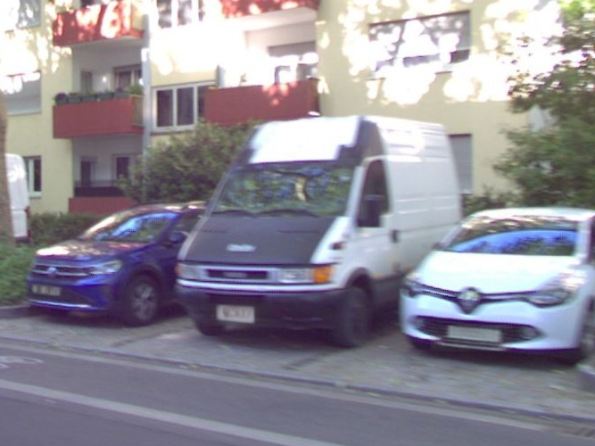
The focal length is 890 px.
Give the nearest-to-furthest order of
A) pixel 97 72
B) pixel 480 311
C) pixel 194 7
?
pixel 480 311 < pixel 194 7 < pixel 97 72

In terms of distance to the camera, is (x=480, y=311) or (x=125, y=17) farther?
(x=125, y=17)

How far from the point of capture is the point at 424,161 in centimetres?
1208

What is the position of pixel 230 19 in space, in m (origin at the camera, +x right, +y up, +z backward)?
(-1.75, 5.17, -23.31)

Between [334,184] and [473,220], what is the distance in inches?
68.7

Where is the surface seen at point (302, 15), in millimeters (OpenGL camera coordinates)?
(94, 5164, -23245)

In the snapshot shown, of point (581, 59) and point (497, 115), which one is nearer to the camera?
point (581, 59)

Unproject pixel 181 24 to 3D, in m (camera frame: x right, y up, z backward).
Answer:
(-3.49, 5.87, -26.82)

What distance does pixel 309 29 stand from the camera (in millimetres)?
24299

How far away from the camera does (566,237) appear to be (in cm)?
1173

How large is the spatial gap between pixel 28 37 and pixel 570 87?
1739cm

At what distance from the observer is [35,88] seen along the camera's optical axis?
91.0ft

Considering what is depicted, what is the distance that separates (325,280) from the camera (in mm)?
9383

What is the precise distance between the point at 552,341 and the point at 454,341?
2.73 feet

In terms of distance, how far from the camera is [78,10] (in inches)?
1008

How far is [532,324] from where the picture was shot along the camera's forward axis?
8.78m

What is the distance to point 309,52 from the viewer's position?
963 inches

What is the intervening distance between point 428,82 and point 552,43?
4.43 m

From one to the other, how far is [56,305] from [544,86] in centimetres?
1034

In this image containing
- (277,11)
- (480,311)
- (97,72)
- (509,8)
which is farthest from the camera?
(97,72)

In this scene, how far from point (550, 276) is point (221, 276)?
123 inches

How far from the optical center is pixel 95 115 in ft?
83.2

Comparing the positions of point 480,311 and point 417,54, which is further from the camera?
point 417,54
